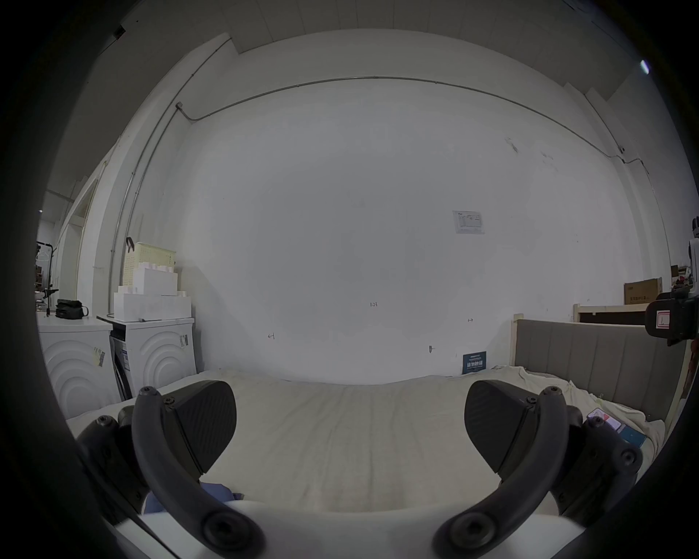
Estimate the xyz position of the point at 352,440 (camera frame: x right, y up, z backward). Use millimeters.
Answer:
(7, -529, -545)

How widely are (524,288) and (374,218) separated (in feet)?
3.851

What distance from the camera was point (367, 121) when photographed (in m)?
1.351

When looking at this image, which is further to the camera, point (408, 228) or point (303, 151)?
point (303, 151)

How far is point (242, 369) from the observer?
1.218 meters

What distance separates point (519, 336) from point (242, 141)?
8.684 ft

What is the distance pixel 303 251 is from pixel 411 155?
1.037 metres

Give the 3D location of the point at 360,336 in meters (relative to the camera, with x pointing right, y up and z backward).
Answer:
(0.060, -0.330, -1.185)

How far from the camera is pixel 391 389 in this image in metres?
0.973

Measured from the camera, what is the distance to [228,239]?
4.367 feet

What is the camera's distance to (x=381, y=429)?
60.7 centimetres

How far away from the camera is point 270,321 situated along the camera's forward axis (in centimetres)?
123.9

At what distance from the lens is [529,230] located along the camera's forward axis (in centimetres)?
115.6

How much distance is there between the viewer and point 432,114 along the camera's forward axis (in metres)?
1.321

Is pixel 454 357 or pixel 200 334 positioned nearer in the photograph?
pixel 454 357

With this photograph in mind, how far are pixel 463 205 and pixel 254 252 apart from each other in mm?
1464

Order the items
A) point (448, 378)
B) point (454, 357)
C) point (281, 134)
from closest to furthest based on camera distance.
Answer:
point (448, 378) < point (454, 357) < point (281, 134)

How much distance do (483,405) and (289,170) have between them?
64.16 inches

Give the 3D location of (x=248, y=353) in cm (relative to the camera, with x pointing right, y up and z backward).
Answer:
(-68.1, -49.7, -122.7)

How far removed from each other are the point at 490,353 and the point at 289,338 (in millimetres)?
1310

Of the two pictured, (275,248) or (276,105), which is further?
(276,105)

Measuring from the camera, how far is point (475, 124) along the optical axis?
1.283 m

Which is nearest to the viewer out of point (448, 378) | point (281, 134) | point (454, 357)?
point (448, 378)
